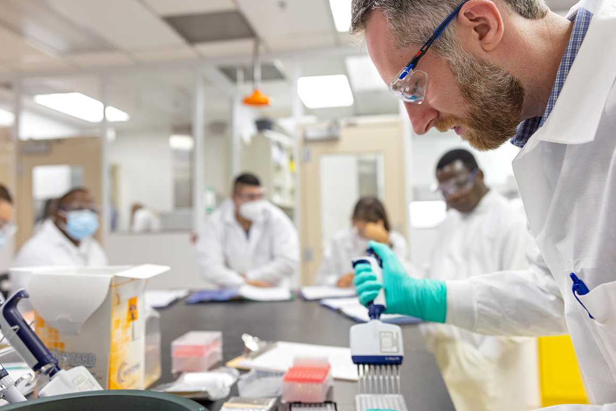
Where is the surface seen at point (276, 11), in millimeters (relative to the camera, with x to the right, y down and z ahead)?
(-239, -1482, 3475)

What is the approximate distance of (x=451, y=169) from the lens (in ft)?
7.32

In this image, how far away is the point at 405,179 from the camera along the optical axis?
408 cm

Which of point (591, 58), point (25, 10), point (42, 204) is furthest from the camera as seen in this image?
point (42, 204)

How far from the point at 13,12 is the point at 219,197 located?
99.3 inches

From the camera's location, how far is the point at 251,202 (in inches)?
125

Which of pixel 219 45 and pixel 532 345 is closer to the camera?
pixel 532 345

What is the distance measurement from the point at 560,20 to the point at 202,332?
1116 millimetres

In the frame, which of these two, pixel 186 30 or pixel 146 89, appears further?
pixel 146 89

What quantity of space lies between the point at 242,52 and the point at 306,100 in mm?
1264

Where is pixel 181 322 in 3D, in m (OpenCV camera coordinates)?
(-0.47, 0.44, 1.68)

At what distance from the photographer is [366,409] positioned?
31.4 inches

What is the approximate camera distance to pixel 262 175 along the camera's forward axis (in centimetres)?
513

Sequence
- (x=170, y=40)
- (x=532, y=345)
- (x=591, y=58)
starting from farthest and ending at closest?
1. (x=170, y=40)
2. (x=532, y=345)
3. (x=591, y=58)

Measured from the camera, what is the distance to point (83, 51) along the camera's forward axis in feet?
13.9

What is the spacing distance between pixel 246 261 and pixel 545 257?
2.62 m

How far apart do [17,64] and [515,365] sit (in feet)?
16.6

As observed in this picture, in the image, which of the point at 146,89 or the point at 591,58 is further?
the point at 146,89

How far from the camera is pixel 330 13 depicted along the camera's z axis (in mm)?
3530

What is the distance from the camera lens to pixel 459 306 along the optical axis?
115cm

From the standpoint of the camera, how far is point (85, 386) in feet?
2.48

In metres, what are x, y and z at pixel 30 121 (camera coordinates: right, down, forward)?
(-3.59, -1.08, 5.82)

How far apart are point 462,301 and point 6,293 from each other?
280 centimetres
